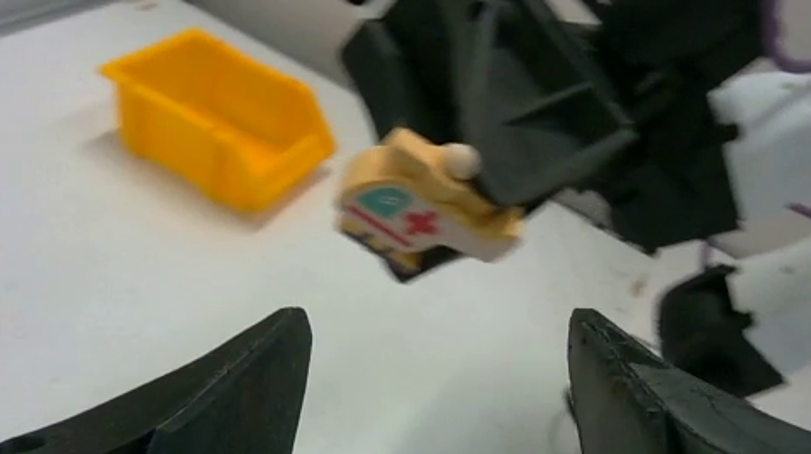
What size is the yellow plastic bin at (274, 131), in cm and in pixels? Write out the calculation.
Physical size ≈ 18.9 cm
Opposite edges: (119, 59), (309, 171)
Size in the image = √((309 - 119)² + (171 - 59)²) = 221 px
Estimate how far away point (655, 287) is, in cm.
68.8
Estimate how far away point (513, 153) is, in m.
0.18
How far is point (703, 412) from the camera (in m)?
0.08
